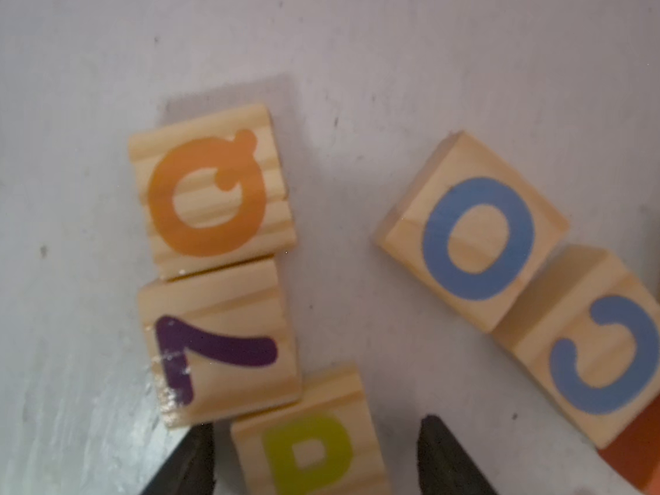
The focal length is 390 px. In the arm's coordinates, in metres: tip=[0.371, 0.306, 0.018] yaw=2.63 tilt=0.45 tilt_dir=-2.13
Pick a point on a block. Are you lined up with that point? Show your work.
Block: at (470, 228)
Going straight down, the gripper lands at: (327, 440)
Offset right in the picture ~ 0.031 m
Offset up in the picture ~ 0.049 m
Picture right, in the arm's axes = (cos(yaw), sin(yaw)) = (cos(2.63), sin(2.63)) = (-0.872, 0.490)
Picture up, in the arm's axes = (-sin(yaw), cos(yaw)) = (-0.490, -0.872)
Move = offset right * picture right + offset up * picture up = 0.031 * (-0.872, 0.490) + 0.049 * (-0.490, -0.872) = (-0.051, -0.028) m
New position = tip + move = (0.371, 0.306) + (-0.051, -0.028) = (0.320, 0.278) m
Distance to move = sqrt((-0.051)**2 + (-0.028)**2) = 0.058 m
Lined up (within 0.02 m)? 0.058 >= 0.02, so no
